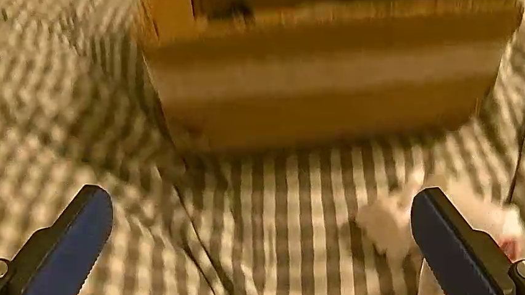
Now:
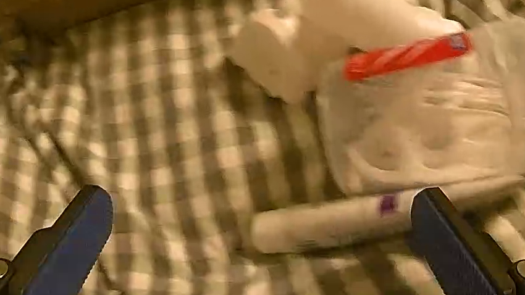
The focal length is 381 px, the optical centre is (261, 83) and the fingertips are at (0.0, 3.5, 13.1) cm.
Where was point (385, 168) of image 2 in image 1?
out of view
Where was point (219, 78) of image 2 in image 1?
[345, 232]
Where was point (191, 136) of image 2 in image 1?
[321, 273]
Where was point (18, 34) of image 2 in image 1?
[180, 161]
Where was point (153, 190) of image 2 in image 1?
out of view
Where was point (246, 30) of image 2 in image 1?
[374, 208]
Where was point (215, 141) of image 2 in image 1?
[337, 278]
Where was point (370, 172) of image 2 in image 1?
out of view
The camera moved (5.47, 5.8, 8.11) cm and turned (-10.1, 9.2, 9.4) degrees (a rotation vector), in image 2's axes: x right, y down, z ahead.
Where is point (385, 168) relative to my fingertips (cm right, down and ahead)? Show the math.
Match in image 1: out of view, so can't triangulate
Depth ≈ 14.0 cm
Right of the camera ≈ 4.8 cm
Down from the camera ≈ 3.3 cm
Offset = (right, down, depth) − fingertips = (4.8, 3.3, 14.0) − (0.0, 3.5, 13.1) = (4.8, -0.2, 0.9) cm
Between the fingers? maybe
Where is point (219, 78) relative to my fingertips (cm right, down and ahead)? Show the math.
Match in image 1: (345, 232)
Lens distortion: too large to triangulate
Depth ≈ 20.6 cm
Right of the camera = (x − centre x) × depth / focal length = (219 − 261) × 20.6 / 381 = -2.3 cm
Down from the camera = (y − centre y) × depth / focal length = (78 − 83) × 20.6 / 381 = -0.3 cm
Offset = (right, down, depth) − fingertips = (-2.3, -0.3, 20.6) − (0.0, 3.5, 13.1) = (-2.3, -3.8, 7.5) cm
Between the fingers? no
